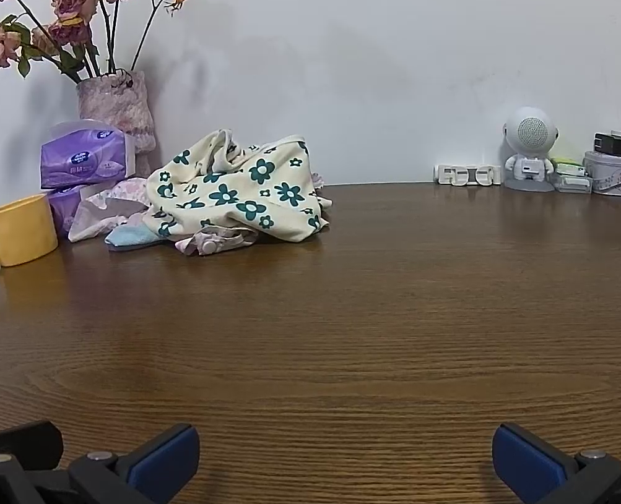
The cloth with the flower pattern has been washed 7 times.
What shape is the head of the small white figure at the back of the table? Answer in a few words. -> Round, like a ball
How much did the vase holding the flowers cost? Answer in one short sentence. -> The photo doesn't show what the vase cost, so I can't tell.
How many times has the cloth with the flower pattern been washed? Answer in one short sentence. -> It has been washed 7 times.
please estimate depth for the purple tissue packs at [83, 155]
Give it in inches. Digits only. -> 23.8
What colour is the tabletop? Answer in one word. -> Brown
